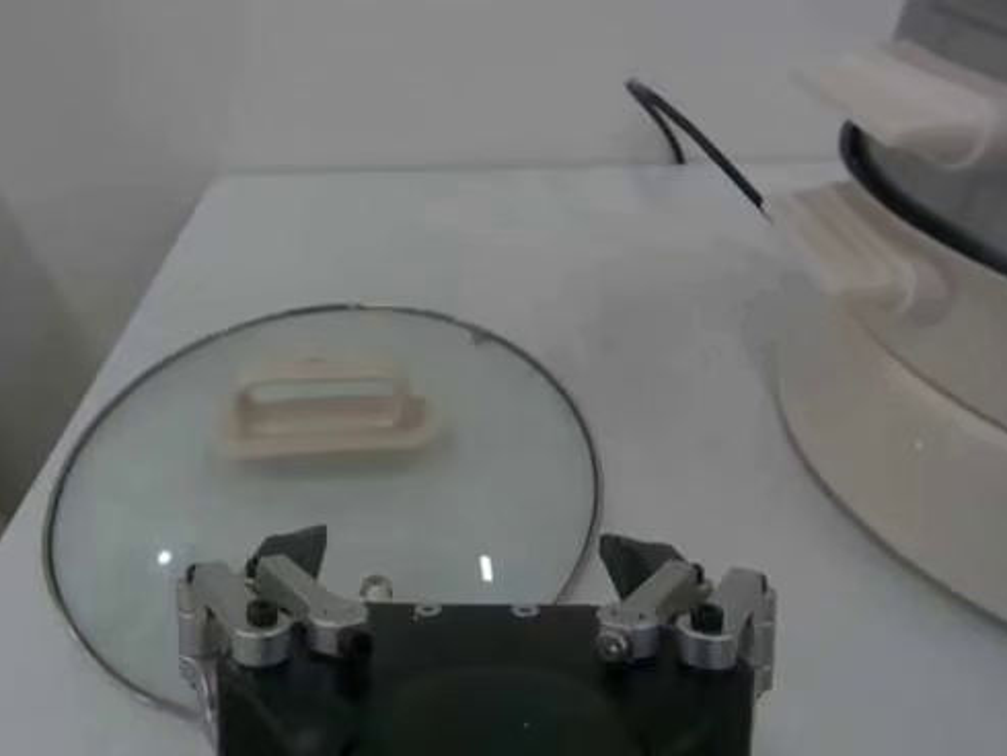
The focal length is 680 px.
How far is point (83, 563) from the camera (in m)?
0.31
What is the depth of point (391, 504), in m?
0.34
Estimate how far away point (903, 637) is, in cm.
28.1
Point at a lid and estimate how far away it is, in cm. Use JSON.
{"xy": [368, 422], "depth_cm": 33.3}
